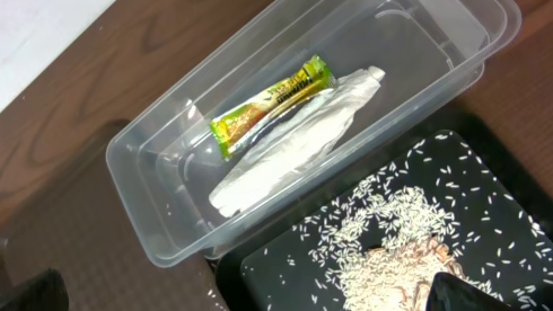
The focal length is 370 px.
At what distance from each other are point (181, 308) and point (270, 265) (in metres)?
0.12

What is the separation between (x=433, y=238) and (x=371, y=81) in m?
0.15

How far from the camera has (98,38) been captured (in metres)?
0.48

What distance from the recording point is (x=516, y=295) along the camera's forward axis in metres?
0.31

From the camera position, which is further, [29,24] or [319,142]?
[29,24]

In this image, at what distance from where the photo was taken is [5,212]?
490 mm

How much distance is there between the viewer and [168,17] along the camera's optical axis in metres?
0.45

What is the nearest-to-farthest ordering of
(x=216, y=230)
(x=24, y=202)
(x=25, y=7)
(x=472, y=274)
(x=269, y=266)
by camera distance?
(x=216, y=230)
(x=472, y=274)
(x=269, y=266)
(x=25, y=7)
(x=24, y=202)

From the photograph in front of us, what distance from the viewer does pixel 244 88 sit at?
0.39 meters

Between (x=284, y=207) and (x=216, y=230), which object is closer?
(x=216, y=230)

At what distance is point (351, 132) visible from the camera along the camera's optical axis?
35.8 cm

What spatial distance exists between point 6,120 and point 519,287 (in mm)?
654

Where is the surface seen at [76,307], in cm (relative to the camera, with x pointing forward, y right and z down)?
(43.0, -25.2, 19.1)

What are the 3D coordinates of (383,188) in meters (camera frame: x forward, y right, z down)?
(0.347, 0.097, 0.031)

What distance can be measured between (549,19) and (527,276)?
0.21 meters

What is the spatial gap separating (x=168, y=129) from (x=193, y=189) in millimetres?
77

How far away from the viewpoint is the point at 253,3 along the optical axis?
0.41 metres

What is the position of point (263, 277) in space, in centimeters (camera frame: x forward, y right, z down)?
(36.8, -1.4, 12.4)

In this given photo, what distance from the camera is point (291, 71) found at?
14.98 inches

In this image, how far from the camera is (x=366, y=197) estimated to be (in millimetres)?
350

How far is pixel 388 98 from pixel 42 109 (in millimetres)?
458

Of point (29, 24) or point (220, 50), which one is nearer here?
point (220, 50)

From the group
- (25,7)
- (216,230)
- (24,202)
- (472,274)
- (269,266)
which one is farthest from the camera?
(24,202)
